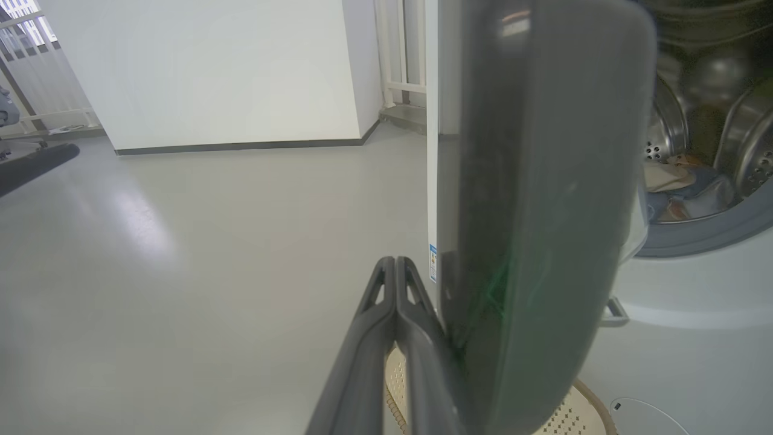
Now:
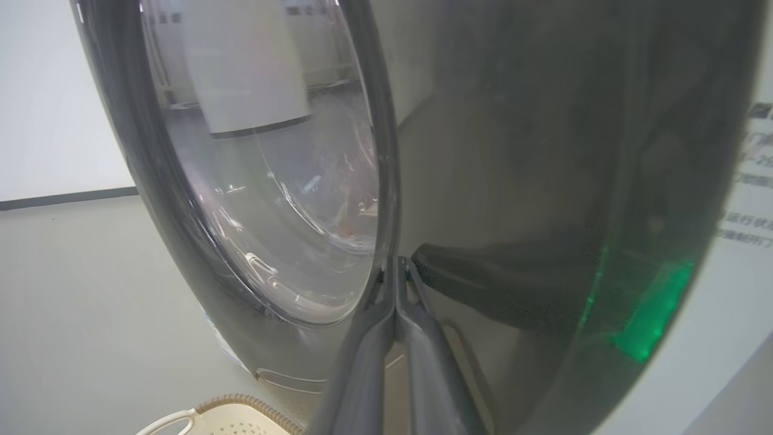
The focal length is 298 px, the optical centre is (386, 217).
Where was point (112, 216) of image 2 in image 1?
[318, 165]
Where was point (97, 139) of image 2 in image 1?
[308, 102]
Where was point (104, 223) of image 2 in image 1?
[314, 169]
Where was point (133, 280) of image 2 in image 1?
[348, 215]
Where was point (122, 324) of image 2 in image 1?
[349, 245]
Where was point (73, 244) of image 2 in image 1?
[297, 182]
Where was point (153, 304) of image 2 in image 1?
[368, 235]
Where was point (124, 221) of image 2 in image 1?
[328, 170]
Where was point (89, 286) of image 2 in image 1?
[318, 214]
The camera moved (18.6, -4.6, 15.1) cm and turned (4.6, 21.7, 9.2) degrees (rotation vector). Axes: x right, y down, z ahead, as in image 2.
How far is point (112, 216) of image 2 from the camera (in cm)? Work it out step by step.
Match in image 1: (318, 165)
Lens distortion: too large to triangulate
Estimated depth: about 118.3 cm
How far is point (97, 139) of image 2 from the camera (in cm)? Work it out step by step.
Match in image 1: (308, 102)
Lens distortion: too large to triangulate
Estimated depth: about 134.5 cm
